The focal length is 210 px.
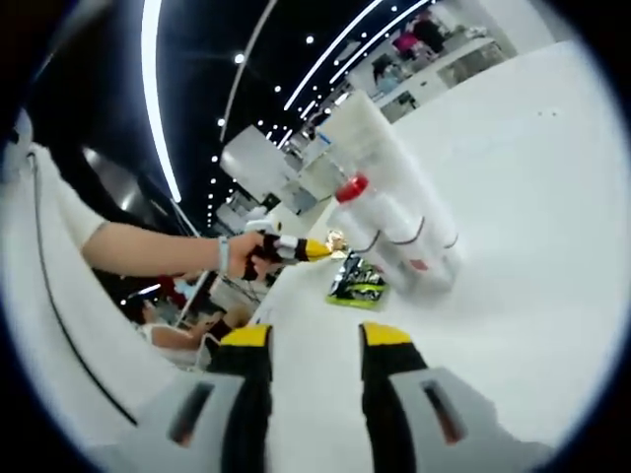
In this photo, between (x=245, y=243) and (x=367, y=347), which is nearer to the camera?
(x=367, y=347)

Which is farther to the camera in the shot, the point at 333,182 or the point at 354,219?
the point at 333,182

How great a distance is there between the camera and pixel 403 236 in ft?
0.488

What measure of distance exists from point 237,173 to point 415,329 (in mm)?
4456

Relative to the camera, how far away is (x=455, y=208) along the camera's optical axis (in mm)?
226

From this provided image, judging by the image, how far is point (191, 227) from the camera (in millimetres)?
582

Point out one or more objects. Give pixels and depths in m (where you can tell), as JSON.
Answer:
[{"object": "white short sleeve", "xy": [59, 212]}, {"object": "pale blue wristband", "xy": [224, 255], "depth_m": 0.348}]

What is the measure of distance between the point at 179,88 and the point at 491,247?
321.8 centimetres

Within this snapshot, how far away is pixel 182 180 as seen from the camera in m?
3.770

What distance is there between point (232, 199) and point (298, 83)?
10.993 feet

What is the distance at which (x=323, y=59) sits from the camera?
3.599 metres

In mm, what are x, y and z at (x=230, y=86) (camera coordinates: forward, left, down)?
(2574, 1452, -2476)

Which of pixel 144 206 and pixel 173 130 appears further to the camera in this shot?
pixel 173 130

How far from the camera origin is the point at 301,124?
185.63 inches

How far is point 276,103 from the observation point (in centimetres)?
423.3

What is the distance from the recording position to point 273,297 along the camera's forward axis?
519 mm

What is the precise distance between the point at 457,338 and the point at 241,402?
0.539 feet

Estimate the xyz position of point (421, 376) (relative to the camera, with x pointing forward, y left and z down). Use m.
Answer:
(0.055, -0.038, 0.052)
